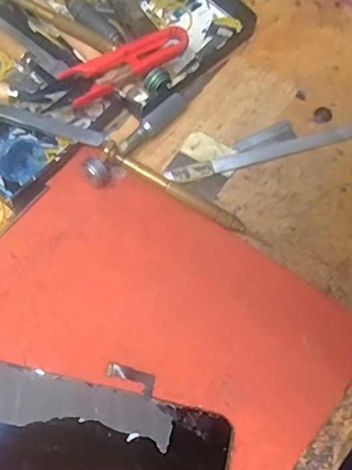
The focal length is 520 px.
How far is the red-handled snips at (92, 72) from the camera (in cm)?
32.5
